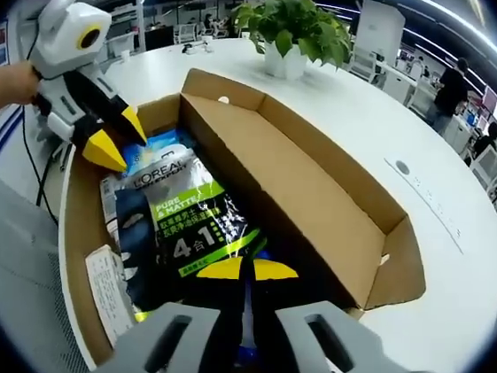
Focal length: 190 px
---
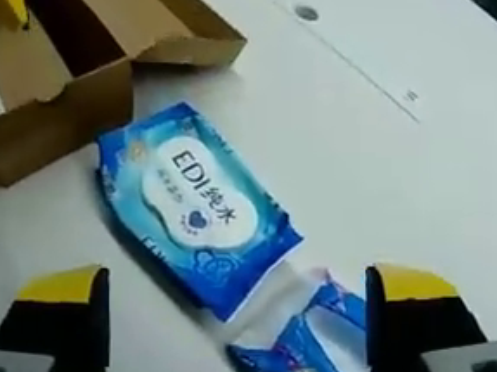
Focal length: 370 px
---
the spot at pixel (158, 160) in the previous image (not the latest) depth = 20 cm
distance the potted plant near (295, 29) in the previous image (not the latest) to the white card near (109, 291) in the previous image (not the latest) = 61 cm
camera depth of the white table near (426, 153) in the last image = 43 cm
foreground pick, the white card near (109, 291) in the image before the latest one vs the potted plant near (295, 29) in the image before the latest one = The white card
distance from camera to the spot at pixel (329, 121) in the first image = 37 cm
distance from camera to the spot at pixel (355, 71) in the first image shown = 233 cm
